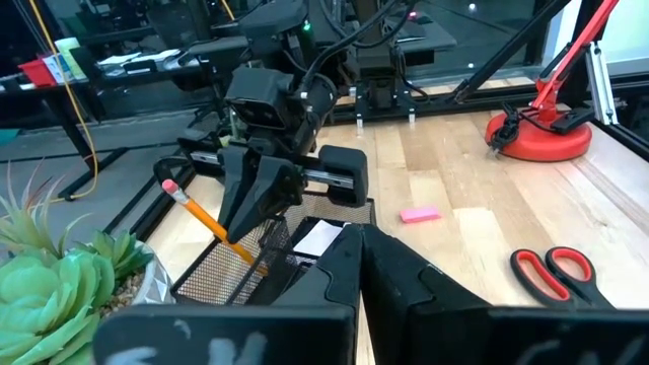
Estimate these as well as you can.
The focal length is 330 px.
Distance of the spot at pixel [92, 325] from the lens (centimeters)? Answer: It's 18.4 cm away.
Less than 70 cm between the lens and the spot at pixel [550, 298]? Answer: yep
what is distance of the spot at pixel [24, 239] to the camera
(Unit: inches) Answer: About 8.6 in from the camera.
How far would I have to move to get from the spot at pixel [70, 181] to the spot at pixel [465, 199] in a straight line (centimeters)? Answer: ~292.6 cm
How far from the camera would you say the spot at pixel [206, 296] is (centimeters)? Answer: It's about 28.2 cm away.
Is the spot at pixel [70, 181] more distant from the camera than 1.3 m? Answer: yep
